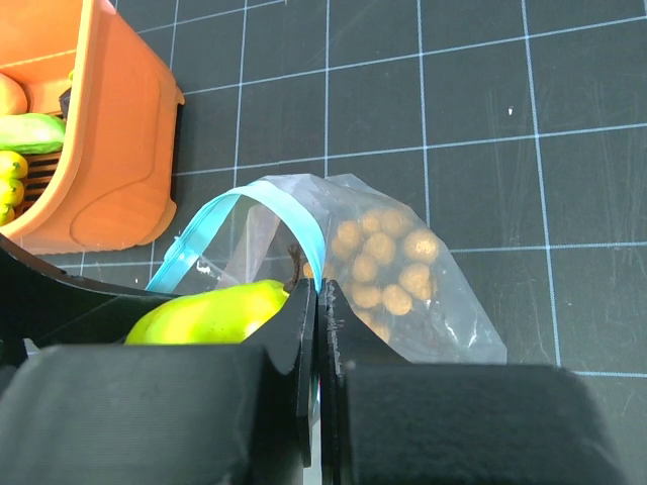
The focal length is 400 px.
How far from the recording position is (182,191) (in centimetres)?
47.1

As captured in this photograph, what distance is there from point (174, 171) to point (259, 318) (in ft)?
1.286

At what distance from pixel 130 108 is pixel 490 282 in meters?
0.379

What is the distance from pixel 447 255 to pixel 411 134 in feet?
0.427

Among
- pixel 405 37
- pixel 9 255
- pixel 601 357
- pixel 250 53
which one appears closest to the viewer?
pixel 9 255

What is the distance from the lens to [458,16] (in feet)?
1.377

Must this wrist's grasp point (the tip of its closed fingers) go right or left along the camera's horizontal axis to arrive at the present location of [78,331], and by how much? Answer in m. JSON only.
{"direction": "left", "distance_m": 0.101}

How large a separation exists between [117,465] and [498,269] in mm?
377

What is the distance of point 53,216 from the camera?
32.2cm

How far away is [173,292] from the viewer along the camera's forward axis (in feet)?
0.703

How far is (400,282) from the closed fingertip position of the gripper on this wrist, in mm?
212

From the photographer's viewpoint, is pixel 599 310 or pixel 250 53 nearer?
pixel 599 310

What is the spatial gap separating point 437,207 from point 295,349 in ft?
1.090

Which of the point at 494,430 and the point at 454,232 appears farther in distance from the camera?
the point at 454,232

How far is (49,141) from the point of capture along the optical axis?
0.471 meters

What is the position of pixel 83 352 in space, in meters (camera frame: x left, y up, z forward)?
(0.021, -0.009, 0.034)

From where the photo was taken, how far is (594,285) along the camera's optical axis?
1.111ft

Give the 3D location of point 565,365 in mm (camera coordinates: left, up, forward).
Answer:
(-205, -105, 333)

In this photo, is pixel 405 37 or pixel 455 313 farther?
pixel 405 37

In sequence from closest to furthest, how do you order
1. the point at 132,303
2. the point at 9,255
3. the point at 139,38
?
the point at 9,255 < the point at 132,303 < the point at 139,38

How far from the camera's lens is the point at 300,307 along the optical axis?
0.111 meters

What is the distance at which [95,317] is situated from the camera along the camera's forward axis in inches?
6.60

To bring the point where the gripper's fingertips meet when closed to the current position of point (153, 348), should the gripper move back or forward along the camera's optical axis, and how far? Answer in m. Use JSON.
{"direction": "back", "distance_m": 0.115}

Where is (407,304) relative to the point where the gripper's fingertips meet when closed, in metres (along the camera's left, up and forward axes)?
(-0.075, -0.037, 0.195)

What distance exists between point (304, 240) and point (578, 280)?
315mm

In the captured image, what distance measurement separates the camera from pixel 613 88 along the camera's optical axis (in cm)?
36.5

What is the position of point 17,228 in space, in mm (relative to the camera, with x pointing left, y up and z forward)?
(237, 10, 302)
